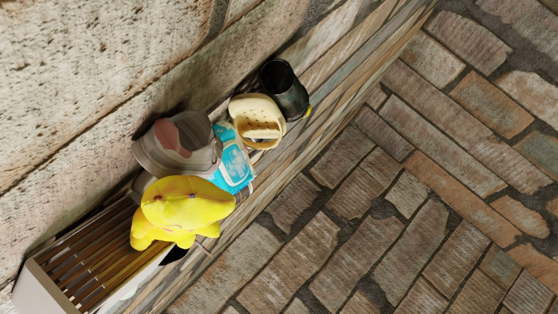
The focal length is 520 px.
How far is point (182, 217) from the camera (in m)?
0.724
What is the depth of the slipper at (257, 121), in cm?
105.3
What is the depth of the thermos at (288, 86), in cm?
107.4
